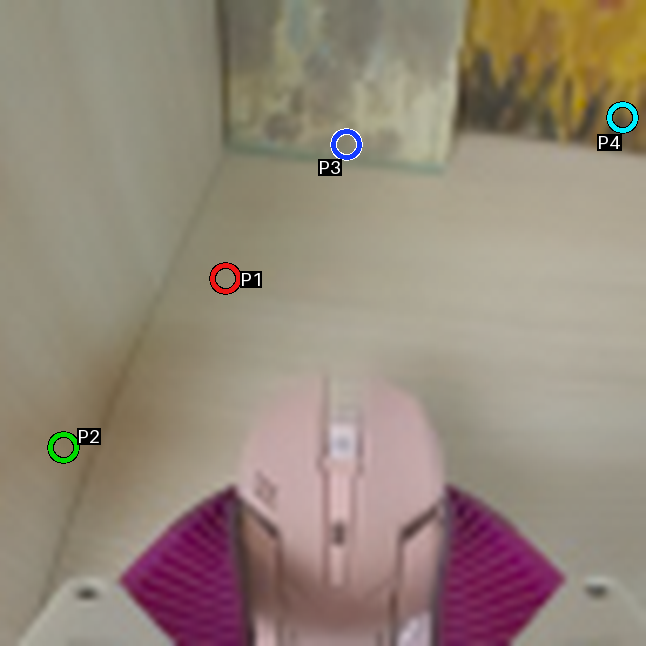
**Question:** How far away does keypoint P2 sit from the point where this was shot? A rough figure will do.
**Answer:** 26 centimeters

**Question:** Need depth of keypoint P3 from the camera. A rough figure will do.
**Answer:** 41 centimeters

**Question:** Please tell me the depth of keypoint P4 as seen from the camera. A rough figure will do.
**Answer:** 40 centimeters

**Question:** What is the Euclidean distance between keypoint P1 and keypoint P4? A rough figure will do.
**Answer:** 32 centimeters

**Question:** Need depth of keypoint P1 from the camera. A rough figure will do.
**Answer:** 36 centimeters

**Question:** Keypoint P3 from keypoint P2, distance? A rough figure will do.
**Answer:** 28 centimeters

